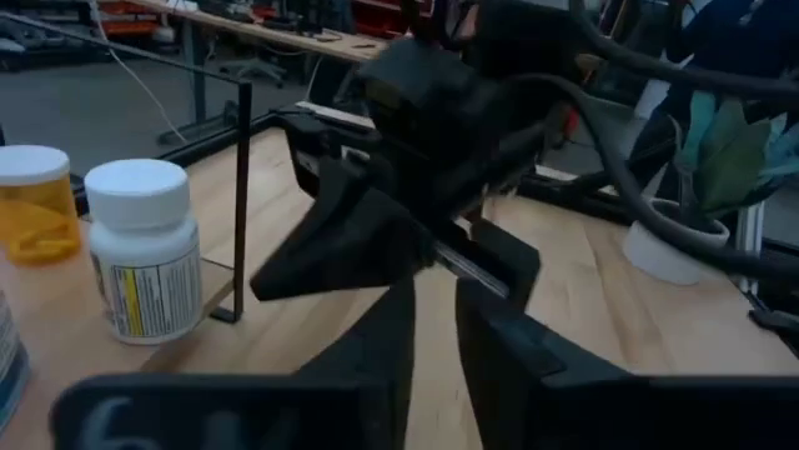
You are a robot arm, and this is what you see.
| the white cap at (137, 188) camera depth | 0.19 metres |
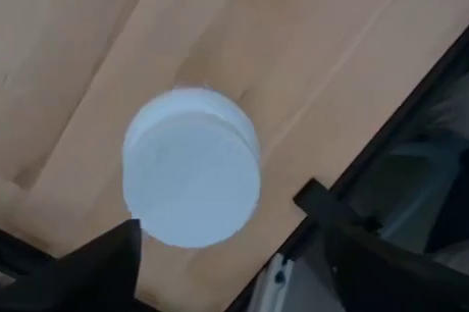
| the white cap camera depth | 0.13 metres |
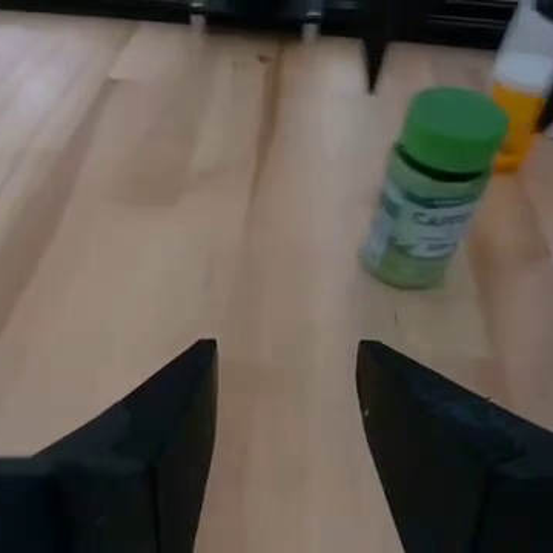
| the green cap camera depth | 0.21 metres |
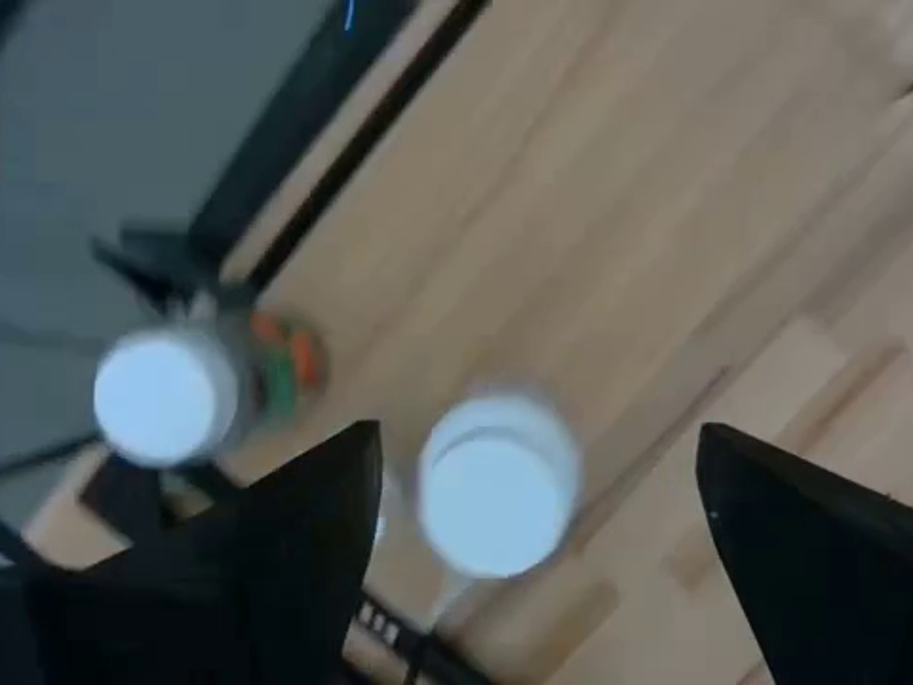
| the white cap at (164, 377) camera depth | 0.23 metres |
